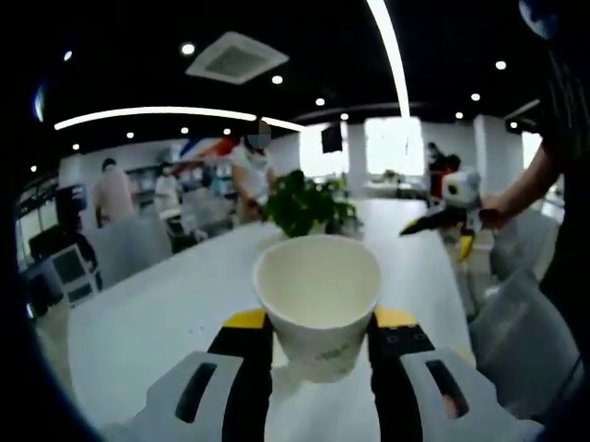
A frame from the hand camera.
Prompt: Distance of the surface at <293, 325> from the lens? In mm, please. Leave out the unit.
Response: 76

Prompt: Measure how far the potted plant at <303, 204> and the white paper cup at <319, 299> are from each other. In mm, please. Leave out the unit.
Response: 574

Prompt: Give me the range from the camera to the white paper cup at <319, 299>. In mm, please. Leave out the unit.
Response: 130

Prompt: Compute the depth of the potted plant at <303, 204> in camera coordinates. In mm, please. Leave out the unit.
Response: 689

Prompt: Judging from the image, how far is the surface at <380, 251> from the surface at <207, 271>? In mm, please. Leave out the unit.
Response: 683

